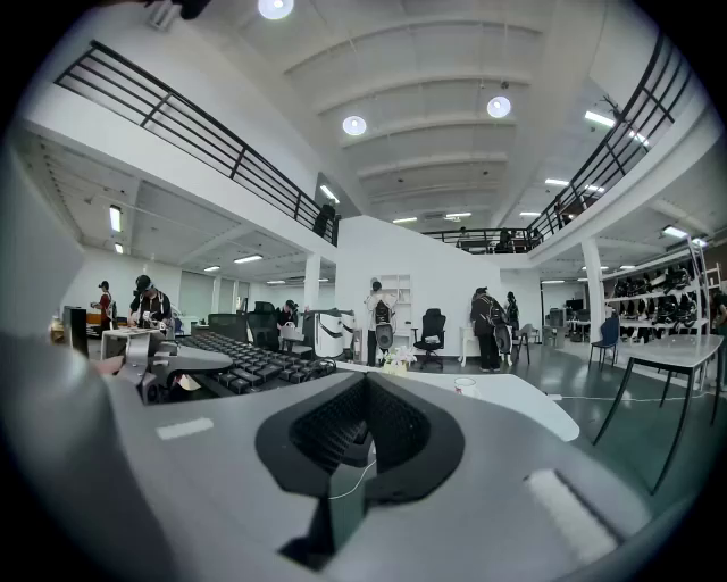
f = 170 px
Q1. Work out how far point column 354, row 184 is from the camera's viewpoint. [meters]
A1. 5.20m

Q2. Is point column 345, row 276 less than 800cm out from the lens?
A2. yes

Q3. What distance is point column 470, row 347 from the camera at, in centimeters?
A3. 297cm

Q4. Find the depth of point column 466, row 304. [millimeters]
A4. 3107mm

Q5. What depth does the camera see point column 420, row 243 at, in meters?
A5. 3.56m

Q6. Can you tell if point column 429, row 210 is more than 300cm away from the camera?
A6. yes

